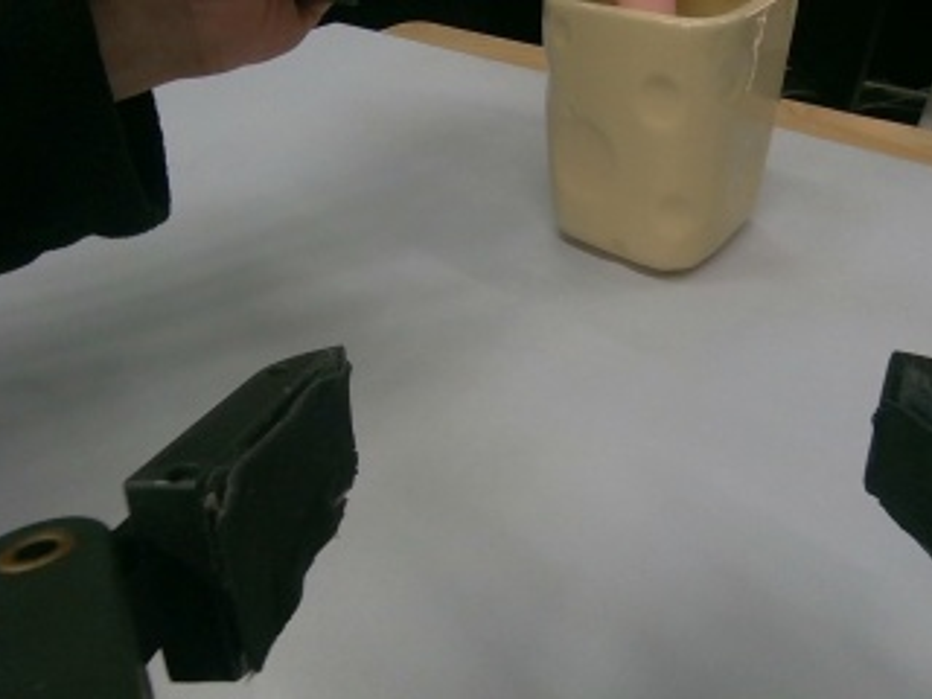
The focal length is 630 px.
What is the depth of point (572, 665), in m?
0.170
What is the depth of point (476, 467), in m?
0.219
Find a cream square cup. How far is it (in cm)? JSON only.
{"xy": [665, 80], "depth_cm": 22.9}
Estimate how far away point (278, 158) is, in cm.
39.7
